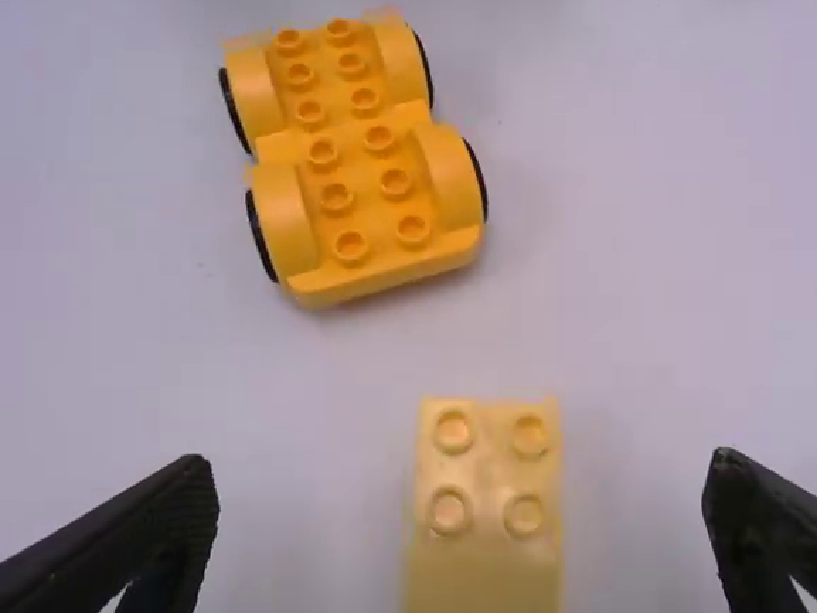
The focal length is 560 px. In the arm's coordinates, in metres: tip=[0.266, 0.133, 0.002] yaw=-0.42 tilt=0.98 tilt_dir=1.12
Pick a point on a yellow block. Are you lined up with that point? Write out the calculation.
Yellow block: at (486, 558)
Going straight down, the gripper lands at: (455, 500)
Offset right in the picture ≈ 0.006 m
Offset up in the picture ≈ -0.011 m
Picture right, in the arm's axes = (cos(yaw), sin(yaw)) = (cos(-0.42), sin(-0.42)) = (0.913, -0.408)
Picture up, in the arm's axes = (-sin(yaw), cos(yaw)) = (0.408, 0.913)
Move = offset right × picture right + offset up × picture up = 0.006 × (0.913, -0.408) + (-0.011) × (0.408, 0.913) = (0.001, -0.012) m
Goal = tip + move = (0.266, 0.133) + (0.001, -0.012) = (0.267, 0.121) m
Length of the move = √(0.001² + (-0.012)²) = 0.012 m
Lined up (within 0.02 m)? 0.012 < 0.02, so yes
